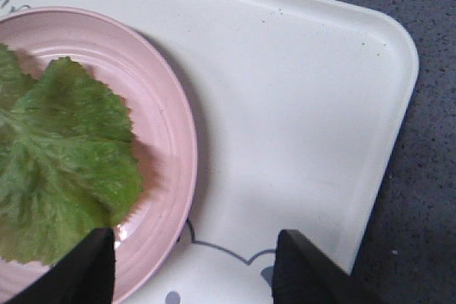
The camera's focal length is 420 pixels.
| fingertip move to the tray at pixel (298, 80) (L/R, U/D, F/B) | Right: 0.063 m, then up: 0.021 m, then forward: 0.156 m |
